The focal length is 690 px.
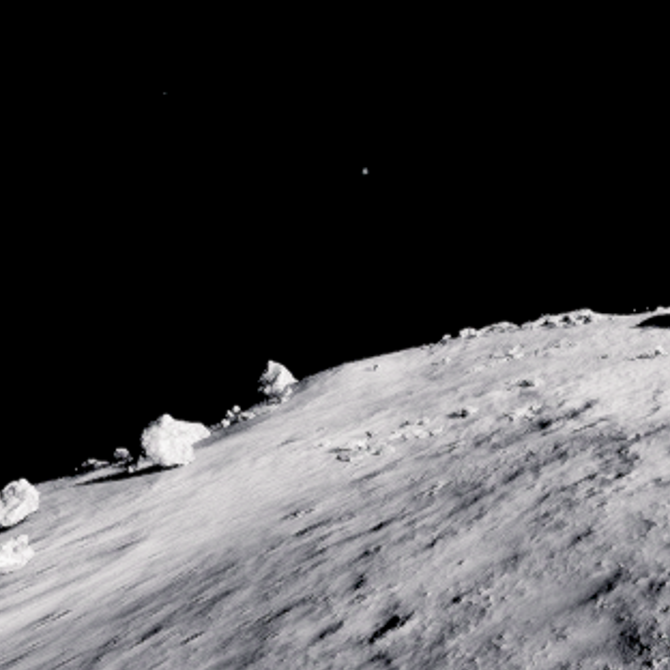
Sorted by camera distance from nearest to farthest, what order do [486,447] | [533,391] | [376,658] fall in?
[376,658], [486,447], [533,391]

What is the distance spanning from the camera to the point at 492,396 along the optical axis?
3459cm

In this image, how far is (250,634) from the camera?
10757 millimetres

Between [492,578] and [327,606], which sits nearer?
[492,578]

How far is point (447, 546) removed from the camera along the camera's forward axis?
11.8m

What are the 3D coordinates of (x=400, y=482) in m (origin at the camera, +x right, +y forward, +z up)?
(2.01, 20.68, -4.55)

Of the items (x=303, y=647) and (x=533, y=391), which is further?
(x=533, y=391)

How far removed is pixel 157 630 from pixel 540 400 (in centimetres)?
2216

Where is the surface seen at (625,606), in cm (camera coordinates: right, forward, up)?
(317, 674, -297)

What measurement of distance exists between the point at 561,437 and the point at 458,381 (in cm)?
2184

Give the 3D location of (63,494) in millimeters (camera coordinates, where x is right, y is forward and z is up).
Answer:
(-12584, 35026, -7932)

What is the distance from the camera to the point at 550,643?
651cm

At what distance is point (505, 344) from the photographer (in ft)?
170

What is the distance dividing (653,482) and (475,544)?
363cm

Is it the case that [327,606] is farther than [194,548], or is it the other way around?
[194,548]

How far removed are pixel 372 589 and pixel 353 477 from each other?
1357 cm

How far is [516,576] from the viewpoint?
9125mm

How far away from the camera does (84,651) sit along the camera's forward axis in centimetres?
1345

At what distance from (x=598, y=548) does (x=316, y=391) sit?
4441 centimetres

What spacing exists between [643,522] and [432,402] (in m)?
26.9

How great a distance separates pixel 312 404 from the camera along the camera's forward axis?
48902mm

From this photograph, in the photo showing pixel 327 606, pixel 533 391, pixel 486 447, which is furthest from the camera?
pixel 533 391

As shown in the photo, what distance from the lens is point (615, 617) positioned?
21.5 feet
